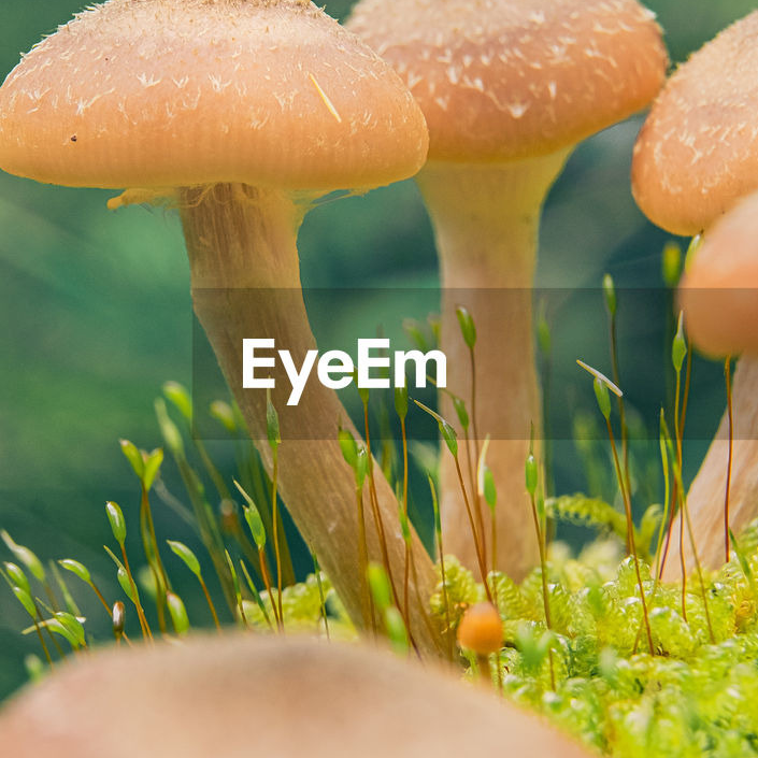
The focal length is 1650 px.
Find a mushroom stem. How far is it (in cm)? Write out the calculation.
Position in the image: (311, 427)
Endpoints: (208, 187), (422, 649)
Size in the image = sqrt((422 - 208)^2 + (649 - 187)^2) = 509 px
Actual size ≈ 2.3 cm
Depth = focal length * actual size / size in the image = 1650 * 2.3 / 509 = 7.5 cm
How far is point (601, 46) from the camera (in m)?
0.08
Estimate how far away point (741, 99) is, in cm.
7.1
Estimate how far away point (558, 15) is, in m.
0.08
